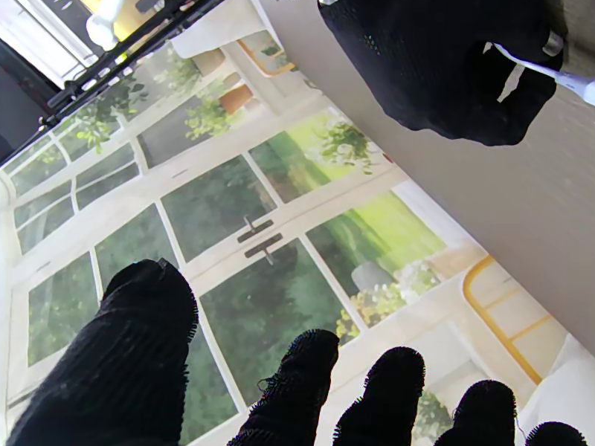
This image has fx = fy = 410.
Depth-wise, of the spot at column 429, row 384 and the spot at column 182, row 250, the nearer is the spot at column 429, row 384.
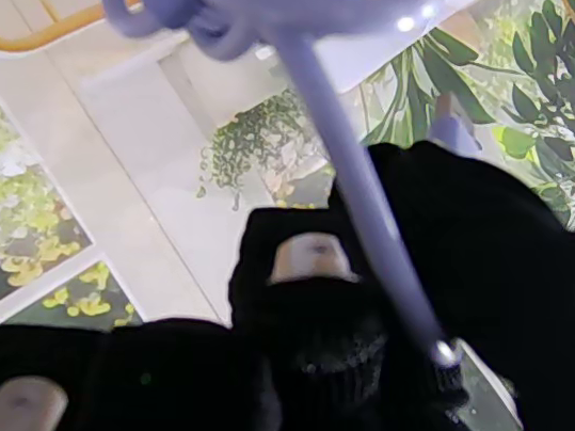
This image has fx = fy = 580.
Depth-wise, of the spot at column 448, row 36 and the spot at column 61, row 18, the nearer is the spot at column 61, row 18.
